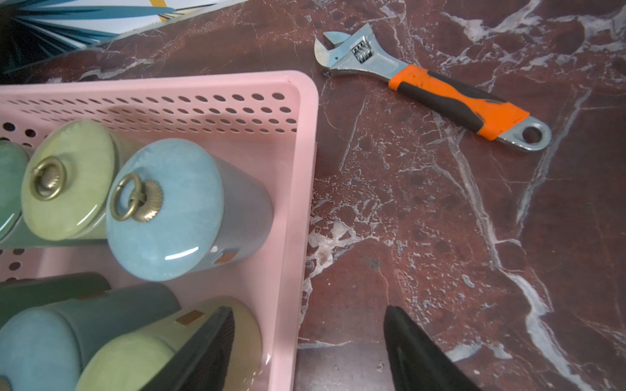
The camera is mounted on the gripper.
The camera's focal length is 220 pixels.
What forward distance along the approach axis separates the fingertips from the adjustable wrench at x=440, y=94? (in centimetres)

13 cm.

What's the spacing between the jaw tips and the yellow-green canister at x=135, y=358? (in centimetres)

9 cm.

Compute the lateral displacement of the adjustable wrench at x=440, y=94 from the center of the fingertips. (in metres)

Right: 0.11 m.

